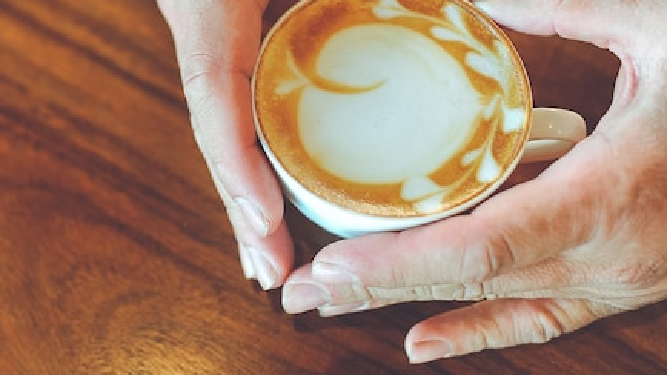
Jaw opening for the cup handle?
Somewhere near 23 millimeters.

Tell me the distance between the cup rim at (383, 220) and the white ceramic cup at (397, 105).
That's roughly 42 millimeters.

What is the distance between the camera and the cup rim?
I'd say 328 millimeters.

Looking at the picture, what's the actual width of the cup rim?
83 millimeters wide.

